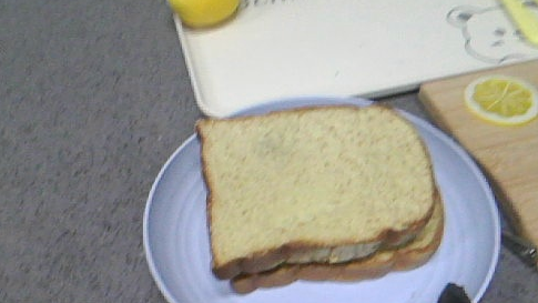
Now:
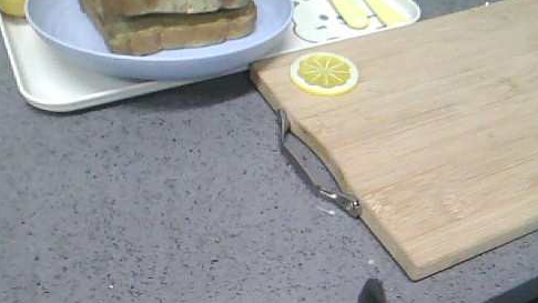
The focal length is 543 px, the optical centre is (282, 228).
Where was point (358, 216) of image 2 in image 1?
[534, 265]
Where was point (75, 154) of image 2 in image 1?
hidden
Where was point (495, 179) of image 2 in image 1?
out of view
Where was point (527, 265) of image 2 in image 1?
out of view
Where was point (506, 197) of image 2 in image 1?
out of view
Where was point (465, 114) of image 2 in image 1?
out of view
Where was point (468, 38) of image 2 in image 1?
out of view
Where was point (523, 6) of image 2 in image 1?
out of view
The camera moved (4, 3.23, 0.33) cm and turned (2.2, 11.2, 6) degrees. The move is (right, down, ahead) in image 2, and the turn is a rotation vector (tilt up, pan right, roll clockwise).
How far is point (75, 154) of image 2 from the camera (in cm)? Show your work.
Match in image 1: hidden, so can't triangulate
Depth by eye ≈ 40.2 cm
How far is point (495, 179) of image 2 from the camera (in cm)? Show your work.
Match in image 1: out of view, so can't triangulate
Depth by eye ≈ 37.9 cm
